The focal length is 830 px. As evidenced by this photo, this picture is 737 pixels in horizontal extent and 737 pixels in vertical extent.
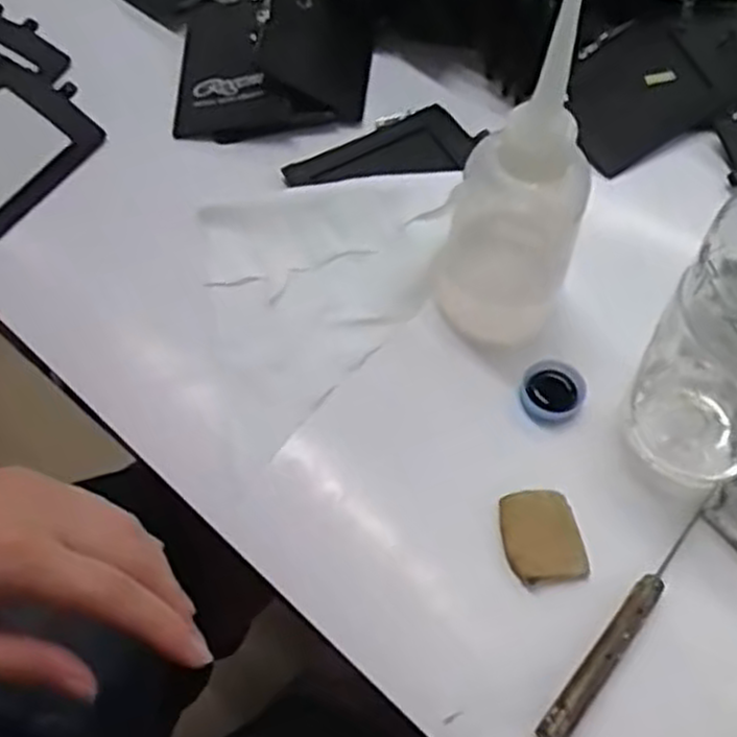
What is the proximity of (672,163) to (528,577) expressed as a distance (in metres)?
0.287

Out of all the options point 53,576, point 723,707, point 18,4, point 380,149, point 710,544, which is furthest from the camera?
point 18,4

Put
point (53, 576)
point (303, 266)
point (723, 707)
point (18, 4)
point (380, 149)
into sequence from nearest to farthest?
1. point (53, 576)
2. point (723, 707)
3. point (303, 266)
4. point (380, 149)
5. point (18, 4)

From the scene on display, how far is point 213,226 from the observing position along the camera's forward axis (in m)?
0.456

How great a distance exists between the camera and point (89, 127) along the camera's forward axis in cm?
49.2

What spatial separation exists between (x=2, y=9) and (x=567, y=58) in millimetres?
393

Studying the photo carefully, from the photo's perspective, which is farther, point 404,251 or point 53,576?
point 404,251

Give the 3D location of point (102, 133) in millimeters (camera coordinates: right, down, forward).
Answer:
(-158, -139, 496)

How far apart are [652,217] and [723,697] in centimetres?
28.5

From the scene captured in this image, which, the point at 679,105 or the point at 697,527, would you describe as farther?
the point at 679,105

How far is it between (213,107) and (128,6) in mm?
118

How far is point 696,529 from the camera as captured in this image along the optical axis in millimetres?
377

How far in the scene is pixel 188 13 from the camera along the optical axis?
1.799 ft

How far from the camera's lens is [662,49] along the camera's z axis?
51.6 cm

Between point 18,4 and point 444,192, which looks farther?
point 18,4

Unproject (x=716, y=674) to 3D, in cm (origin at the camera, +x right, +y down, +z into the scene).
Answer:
(14.4, 12.7, 34.1)

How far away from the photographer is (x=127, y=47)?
1.762ft

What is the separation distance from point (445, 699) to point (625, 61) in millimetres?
395

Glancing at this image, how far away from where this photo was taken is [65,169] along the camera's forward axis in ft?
1.590

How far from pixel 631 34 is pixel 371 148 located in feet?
0.582

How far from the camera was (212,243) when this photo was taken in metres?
0.449

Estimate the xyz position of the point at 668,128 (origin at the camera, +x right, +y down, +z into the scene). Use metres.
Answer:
(0.183, -0.146, 0.511)

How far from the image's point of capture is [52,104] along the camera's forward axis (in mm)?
484
